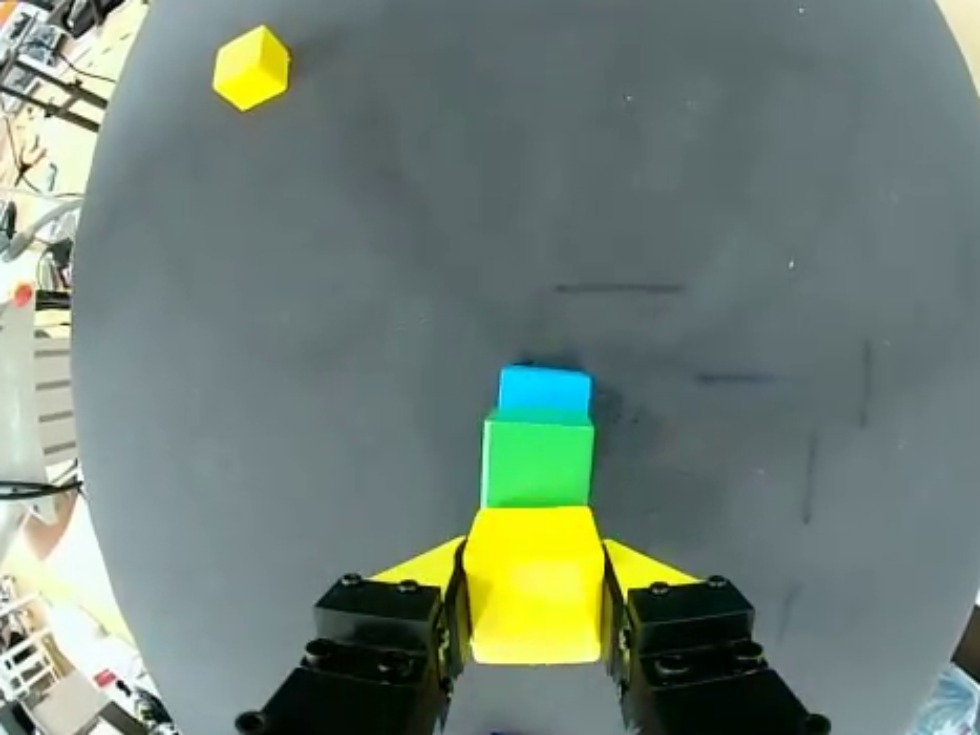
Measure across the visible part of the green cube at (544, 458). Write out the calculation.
Physical size ≈ 2.9 cm
Opposite edges: (483, 458), (590, 458)
Apparent size = 590 - 483 = 107 px
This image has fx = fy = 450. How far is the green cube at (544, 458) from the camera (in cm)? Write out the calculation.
Distance from the camera = focal length · physical size / apparent size = 450 · 2.9 / 107 = 12.2 cm
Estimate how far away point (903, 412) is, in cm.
17.6
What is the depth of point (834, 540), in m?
0.182
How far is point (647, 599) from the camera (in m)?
0.074
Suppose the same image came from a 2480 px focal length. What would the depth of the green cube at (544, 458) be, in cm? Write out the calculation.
Distance from the camera = focal length · physical size / apparent size = 2480 · 2.9 / 107 = 67.2 cm
